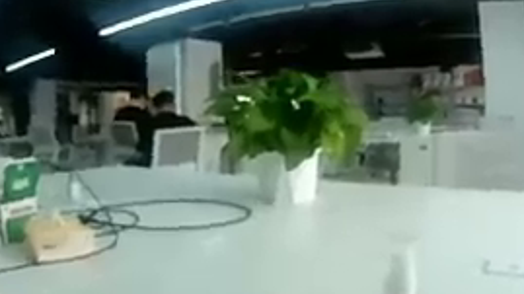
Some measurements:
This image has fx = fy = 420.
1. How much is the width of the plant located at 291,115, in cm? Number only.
20.0
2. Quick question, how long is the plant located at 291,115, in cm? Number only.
29.6
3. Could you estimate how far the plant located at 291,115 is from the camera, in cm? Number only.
87.0
